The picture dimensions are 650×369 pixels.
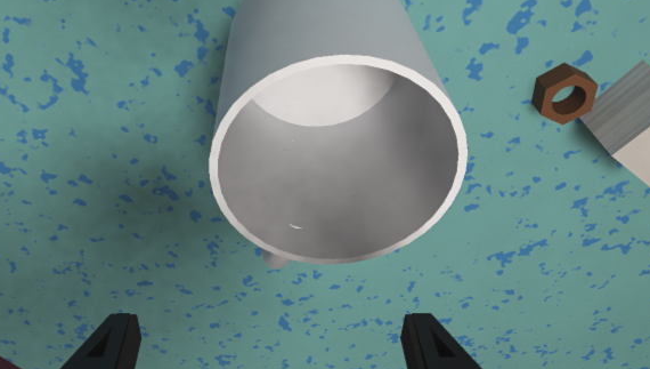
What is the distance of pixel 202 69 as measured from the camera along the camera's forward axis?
0.286 m

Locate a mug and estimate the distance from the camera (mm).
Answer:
[331,126], 307 mm

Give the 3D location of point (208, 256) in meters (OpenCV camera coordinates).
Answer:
(-0.078, 0.047, 0.367)

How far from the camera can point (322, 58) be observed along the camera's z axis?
0.573 feet

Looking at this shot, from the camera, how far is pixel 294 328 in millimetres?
418

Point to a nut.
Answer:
[570, 103]

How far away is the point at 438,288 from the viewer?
401 millimetres

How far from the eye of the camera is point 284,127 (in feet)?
0.980

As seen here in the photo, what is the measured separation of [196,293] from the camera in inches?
15.28

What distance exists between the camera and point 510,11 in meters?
0.282

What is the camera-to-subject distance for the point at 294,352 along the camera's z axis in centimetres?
43.5
